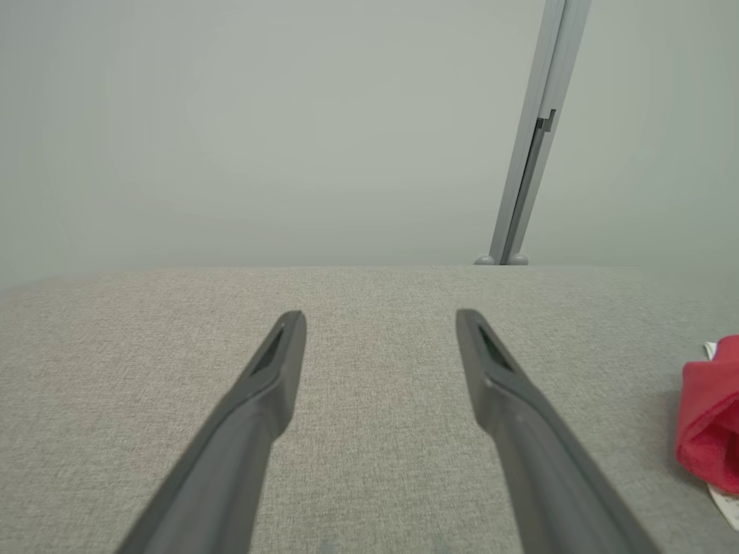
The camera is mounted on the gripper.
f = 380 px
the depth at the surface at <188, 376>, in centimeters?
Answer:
Close to 24.8 cm.
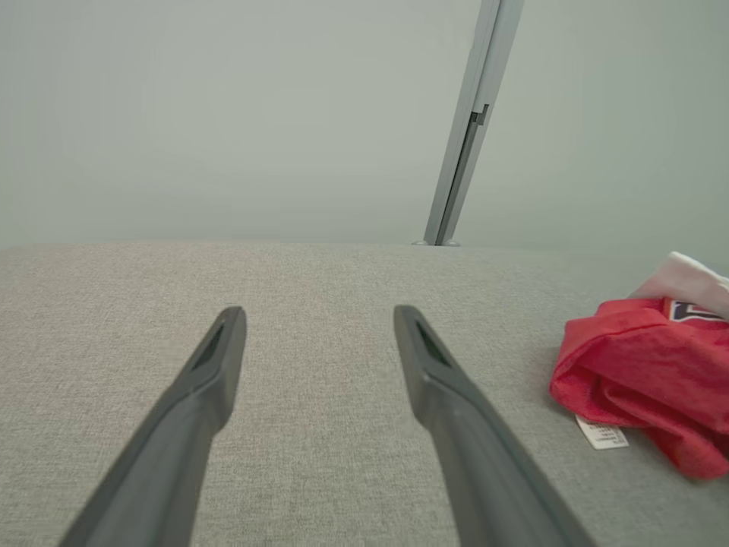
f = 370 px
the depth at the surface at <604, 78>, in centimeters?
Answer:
Close to 69.3 cm.
